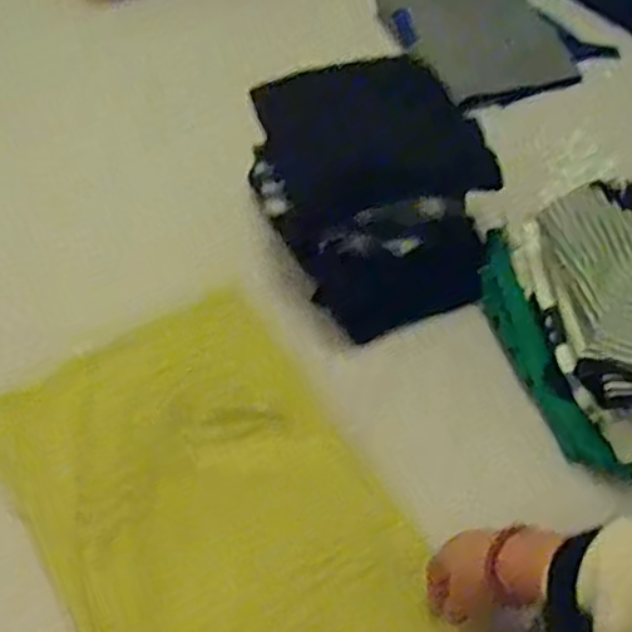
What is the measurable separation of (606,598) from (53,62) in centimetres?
151.9

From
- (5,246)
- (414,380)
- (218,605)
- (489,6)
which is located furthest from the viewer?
(5,246)

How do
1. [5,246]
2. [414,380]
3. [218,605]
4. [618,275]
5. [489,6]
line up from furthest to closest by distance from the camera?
[5,246]
[489,6]
[414,380]
[618,275]
[218,605]

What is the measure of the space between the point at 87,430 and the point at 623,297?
525 mm

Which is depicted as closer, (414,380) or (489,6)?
(414,380)

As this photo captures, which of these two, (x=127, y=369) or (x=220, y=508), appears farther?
(x=127, y=369)

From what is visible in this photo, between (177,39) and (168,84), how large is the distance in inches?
3.61

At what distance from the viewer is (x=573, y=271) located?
0.737 metres

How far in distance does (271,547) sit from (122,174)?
1.176 meters

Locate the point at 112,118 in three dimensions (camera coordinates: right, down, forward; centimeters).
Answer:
(-43.0, -41.7, 164.3)

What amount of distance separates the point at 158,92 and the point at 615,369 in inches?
48.83

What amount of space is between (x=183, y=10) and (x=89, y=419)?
109.4 centimetres

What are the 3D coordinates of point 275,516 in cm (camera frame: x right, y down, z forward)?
(-3.6, 17.9, 68.4)

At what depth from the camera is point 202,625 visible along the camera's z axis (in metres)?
0.637

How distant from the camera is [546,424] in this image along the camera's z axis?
0.749 m

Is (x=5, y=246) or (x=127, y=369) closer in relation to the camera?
(x=127, y=369)

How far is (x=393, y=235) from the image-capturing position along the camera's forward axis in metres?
0.791

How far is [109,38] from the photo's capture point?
62.39 inches

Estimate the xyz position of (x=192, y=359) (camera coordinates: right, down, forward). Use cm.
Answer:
(-13.2, 4.7, 82.5)

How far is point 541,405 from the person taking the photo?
75.2 cm

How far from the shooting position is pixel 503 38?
1.237 m

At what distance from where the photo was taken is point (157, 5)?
5.138 ft

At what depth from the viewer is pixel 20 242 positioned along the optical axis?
158.4 centimetres
